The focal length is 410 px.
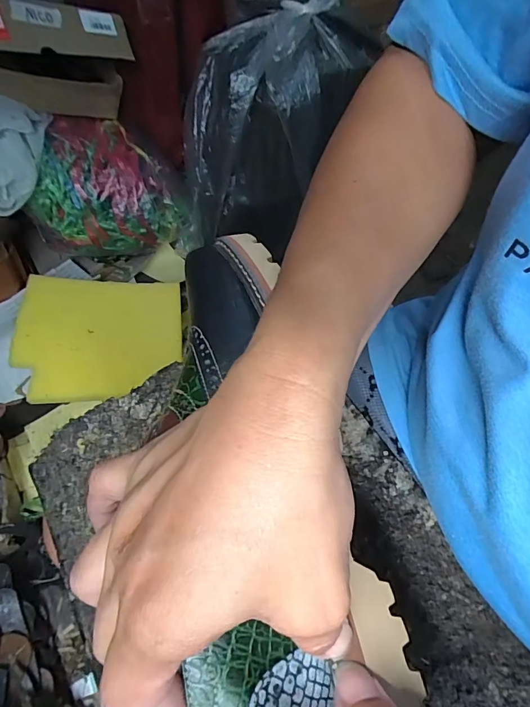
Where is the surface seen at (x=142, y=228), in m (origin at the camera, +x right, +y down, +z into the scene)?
(-0.226, -0.230, 0.753)

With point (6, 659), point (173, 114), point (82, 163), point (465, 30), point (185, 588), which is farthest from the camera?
point (173, 114)

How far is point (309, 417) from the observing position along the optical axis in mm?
134

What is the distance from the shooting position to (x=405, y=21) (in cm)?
21.2

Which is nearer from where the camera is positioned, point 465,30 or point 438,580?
point 465,30

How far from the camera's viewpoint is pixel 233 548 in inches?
4.86

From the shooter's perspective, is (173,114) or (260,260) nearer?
(260,260)

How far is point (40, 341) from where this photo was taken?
2.210ft

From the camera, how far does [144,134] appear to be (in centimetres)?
77.3

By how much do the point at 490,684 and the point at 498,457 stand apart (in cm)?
14.5

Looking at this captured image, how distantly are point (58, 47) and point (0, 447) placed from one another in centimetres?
60.5

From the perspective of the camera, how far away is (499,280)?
0.197 m

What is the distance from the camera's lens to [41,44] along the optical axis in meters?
0.551

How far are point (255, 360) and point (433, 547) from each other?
0.212 meters

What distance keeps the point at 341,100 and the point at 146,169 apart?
0.353 metres

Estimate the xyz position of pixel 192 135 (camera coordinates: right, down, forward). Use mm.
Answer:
(-118, -354, 663)

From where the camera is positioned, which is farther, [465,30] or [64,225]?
[64,225]

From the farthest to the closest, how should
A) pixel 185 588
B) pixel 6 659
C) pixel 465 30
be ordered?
1. pixel 6 659
2. pixel 465 30
3. pixel 185 588

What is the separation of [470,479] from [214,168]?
622 millimetres

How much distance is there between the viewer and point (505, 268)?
193mm

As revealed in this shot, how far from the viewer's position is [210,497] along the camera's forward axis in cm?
13.0

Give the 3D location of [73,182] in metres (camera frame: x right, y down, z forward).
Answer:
(-0.315, -0.282, 0.672)

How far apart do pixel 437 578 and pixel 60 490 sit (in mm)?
280
